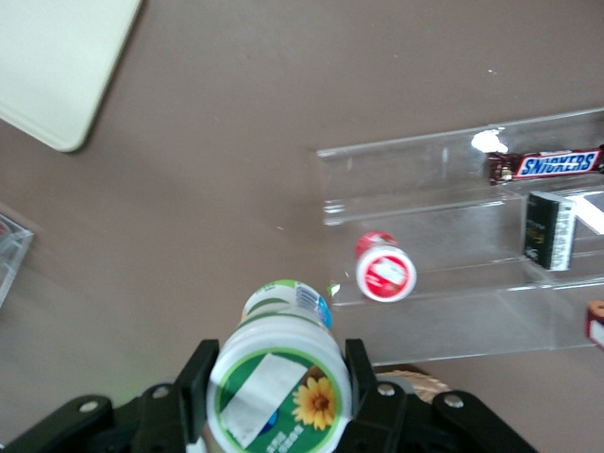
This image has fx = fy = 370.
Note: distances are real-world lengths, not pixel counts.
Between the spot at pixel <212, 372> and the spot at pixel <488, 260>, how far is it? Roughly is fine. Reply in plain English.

Best guess: 400 millimeters.

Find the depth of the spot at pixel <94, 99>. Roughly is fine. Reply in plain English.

Maybe 502 millimeters.

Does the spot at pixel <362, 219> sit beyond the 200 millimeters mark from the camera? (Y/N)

Y.

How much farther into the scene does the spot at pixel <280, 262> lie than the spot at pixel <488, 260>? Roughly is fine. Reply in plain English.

by 105 millimeters

